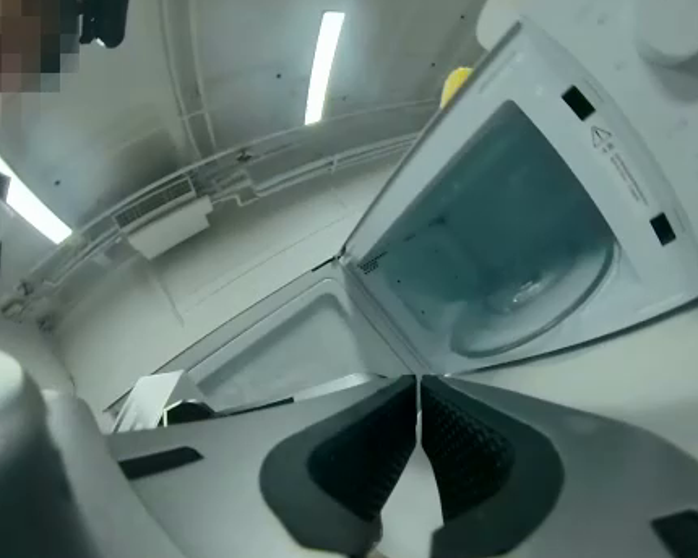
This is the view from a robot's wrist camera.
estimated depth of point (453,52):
295 centimetres
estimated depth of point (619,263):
14 centimetres
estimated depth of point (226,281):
317 centimetres
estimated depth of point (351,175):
383 centimetres
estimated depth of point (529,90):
10 centimetres
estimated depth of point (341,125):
335 centimetres
